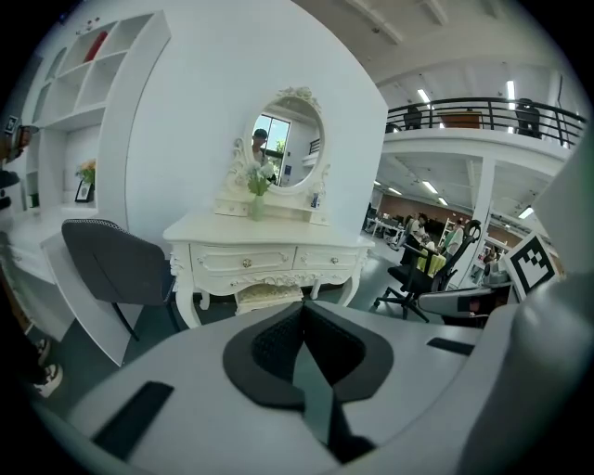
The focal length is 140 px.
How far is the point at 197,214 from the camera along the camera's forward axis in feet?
1.907

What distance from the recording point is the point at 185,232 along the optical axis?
39.4 cm

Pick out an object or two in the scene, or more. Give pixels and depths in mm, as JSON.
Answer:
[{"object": "stool", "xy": [267, 297], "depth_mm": 677}]

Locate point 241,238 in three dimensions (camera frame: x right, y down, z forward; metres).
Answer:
(-0.199, 0.007, 0.455)

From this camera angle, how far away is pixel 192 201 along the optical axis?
0.656 m

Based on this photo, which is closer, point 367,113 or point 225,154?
point 225,154

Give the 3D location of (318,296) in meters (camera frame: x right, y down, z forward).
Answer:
(0.187, 0.604, 1.348)

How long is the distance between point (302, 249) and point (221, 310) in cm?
86.4

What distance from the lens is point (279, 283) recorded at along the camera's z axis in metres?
0.607

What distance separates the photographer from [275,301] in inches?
27.38

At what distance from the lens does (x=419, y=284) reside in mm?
1010

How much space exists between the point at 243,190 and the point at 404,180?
5.955 metres

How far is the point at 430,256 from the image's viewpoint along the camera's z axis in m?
1.199

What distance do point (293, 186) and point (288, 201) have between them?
0.110m

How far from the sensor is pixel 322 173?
0.906 metres

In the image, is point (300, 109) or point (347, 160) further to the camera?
point (347, 160)

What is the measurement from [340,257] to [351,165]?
76.9 centimetres

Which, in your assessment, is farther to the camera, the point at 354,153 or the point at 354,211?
the point at 354,211
